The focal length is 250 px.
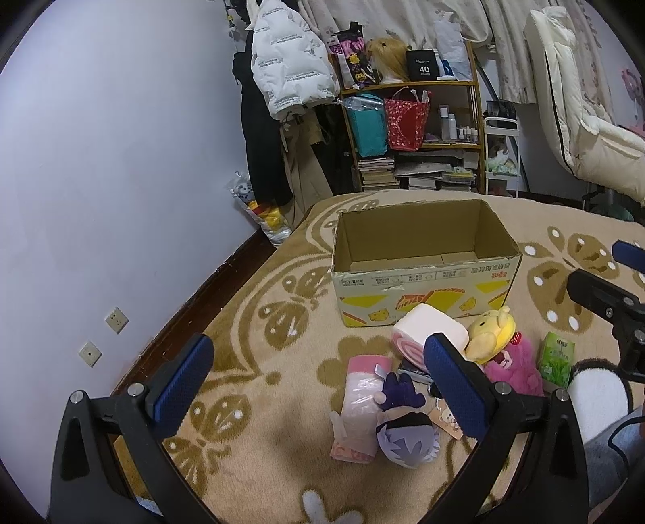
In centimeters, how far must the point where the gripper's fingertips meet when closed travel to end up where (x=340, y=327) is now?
24.2

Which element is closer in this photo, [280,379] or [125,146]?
[280,379]

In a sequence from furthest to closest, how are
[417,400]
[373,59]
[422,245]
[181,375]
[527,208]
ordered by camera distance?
1. [373,59]
2. [527,208]
3. [422,245]
4. [417,400]
5. [181,375]

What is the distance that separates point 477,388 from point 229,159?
1.425m

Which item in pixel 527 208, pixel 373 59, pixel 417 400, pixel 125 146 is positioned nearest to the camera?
pixel 417 400

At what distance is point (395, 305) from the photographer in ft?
1.027

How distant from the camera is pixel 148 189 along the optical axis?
2.859ft

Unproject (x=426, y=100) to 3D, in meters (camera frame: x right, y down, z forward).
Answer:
(0.486, -0.736, 0.874)

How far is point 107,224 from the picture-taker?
0.722 m

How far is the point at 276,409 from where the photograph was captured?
0.270 m

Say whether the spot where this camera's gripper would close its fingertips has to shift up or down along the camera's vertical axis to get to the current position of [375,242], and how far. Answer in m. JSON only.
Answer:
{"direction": "up", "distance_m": 0.070}

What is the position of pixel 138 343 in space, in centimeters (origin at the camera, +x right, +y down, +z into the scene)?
(-81.9, 36.6, 86.7)

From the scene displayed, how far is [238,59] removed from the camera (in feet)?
2.775

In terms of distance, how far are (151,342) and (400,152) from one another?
1567 millimetres

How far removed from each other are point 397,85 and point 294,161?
2.158ft

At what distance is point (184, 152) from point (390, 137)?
997 mm

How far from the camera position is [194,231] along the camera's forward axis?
1117mm

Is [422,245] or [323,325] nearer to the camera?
[323,325]

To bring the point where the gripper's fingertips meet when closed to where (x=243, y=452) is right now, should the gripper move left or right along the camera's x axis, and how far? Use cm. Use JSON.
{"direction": "left", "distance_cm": 9.2}

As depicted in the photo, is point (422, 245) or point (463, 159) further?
point (463, 159)

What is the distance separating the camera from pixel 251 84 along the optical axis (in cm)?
90.7

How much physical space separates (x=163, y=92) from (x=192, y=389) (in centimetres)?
132.0

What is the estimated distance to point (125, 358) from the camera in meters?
0.794

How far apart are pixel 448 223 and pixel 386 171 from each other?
0.945 m

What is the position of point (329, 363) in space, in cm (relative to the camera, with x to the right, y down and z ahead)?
(1.4, 13.6, 31.6)

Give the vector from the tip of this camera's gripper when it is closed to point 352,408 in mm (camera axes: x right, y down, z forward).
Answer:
(37, 126, 110)

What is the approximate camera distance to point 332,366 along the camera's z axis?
31.1 cm
